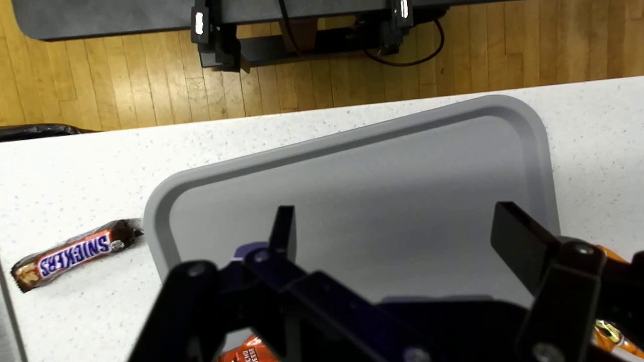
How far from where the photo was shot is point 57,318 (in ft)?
1.295

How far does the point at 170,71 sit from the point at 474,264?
1140 mm

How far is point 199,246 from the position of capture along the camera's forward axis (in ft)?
1.268

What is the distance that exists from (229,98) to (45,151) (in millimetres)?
904

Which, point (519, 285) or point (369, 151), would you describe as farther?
point (519, 285)

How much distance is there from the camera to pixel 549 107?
1.236 ft

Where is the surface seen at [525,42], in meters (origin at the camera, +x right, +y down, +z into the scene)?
(0.663, -0.447, 1.222)

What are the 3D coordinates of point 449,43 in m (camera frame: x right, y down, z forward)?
(0.409, -0.440, 1.213)

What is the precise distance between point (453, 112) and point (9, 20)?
4.730 ft

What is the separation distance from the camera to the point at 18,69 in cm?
118.5

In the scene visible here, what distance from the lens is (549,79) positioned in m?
1.257

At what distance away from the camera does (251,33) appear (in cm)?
115.0

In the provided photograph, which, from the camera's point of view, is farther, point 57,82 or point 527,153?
point 57,82

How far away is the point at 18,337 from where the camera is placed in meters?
0.397

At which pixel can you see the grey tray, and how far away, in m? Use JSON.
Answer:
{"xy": [363, 191], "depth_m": 0.384}

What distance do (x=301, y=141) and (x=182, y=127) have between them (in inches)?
4.70

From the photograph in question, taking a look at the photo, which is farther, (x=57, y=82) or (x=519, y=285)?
(x=57, y=82)

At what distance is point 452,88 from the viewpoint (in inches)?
49.24
